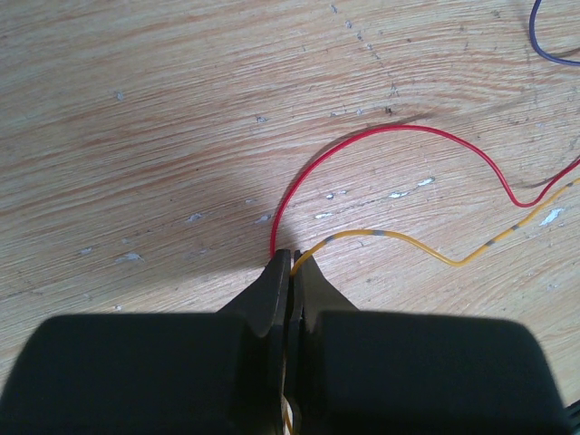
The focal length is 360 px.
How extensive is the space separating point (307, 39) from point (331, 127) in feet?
0.106

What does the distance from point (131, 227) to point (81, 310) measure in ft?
0.126

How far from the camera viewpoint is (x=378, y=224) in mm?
166

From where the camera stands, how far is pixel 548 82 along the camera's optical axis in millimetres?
168

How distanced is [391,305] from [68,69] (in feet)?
0.577

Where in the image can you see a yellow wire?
(412, 241)

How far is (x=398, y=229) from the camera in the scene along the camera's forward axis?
0.564ft

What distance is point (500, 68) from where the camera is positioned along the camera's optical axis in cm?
15.4

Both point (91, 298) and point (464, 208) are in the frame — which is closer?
point (91, 298)

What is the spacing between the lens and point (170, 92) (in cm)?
11.3

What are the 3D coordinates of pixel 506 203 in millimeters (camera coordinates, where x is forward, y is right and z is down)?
(192, 118, -8)

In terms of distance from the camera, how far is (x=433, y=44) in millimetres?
138

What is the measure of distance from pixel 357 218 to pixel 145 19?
0.359ft

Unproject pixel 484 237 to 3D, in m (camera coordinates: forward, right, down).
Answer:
(0.198, 0.109, 0.011)

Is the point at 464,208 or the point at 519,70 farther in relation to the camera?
the point at 464,208

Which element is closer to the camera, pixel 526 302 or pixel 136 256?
pixel 136 256

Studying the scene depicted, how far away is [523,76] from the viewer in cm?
16.1

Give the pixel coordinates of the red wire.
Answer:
(362, 135)

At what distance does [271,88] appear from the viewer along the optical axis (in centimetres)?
12.3
